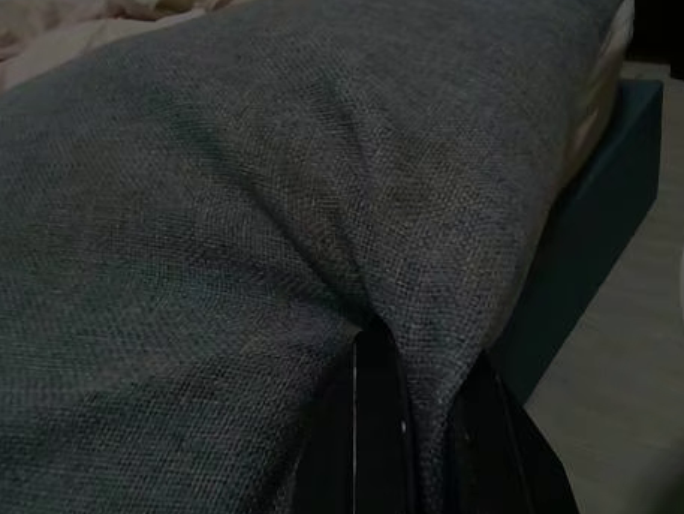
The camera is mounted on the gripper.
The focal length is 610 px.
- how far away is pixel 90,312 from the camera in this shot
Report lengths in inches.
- 4.3 in, roughly.
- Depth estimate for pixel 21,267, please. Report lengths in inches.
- Around 4.7 in.
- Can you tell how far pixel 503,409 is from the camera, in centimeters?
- 7.8 cm or so.
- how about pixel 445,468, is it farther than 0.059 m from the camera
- Yes
